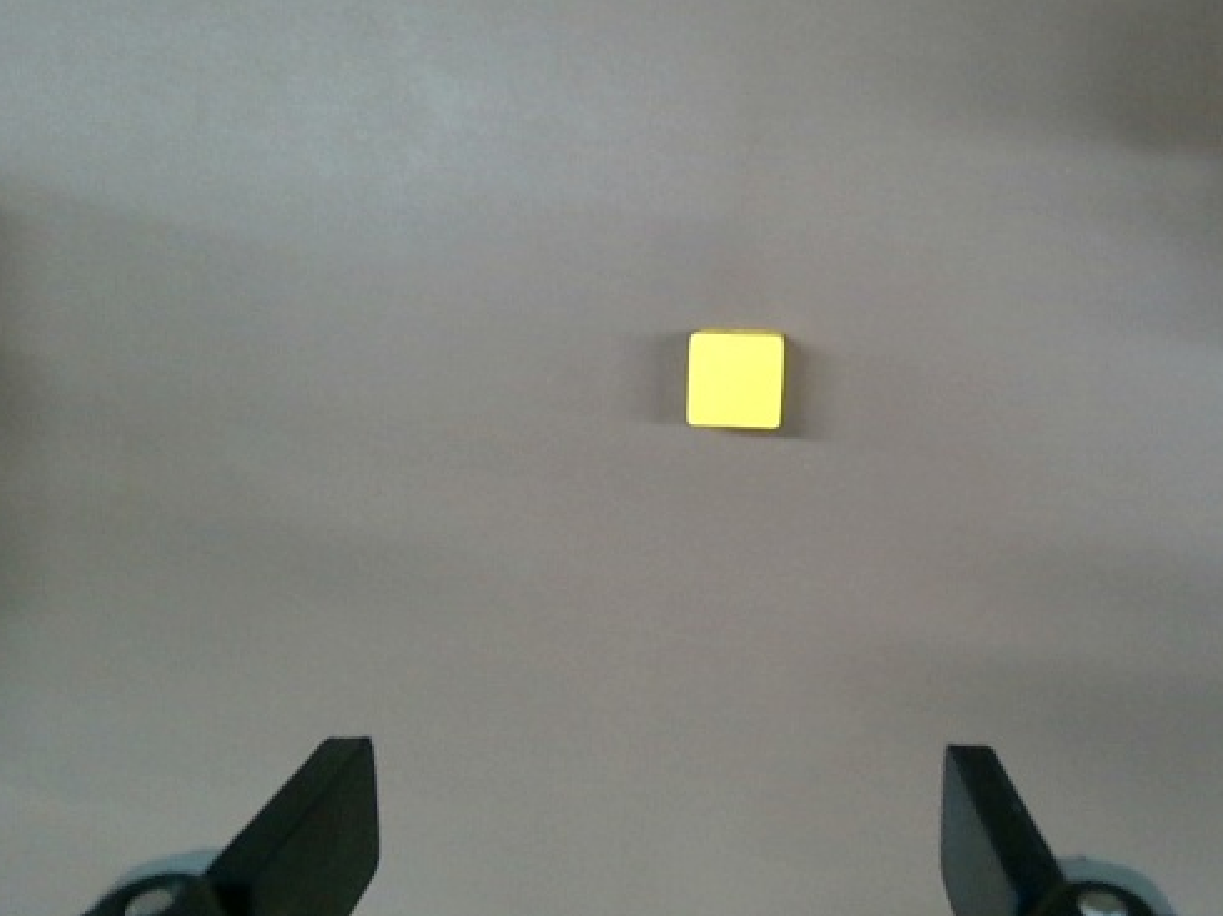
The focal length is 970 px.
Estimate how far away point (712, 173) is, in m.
0.544
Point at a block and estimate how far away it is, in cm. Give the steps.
Position in the image: (735, 365)
Opposite edges: (733, 428), (738, 331)
Size in pixels = √((738 - 733)² + (428 - 331)²) = 97 px
Actual size ≈ 5.1 cm
Depth = focal length × actual size / size in pixels = 970 × 5.1 / 97 = 51.0 cm
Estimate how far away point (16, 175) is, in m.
0.577
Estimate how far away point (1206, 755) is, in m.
0.564
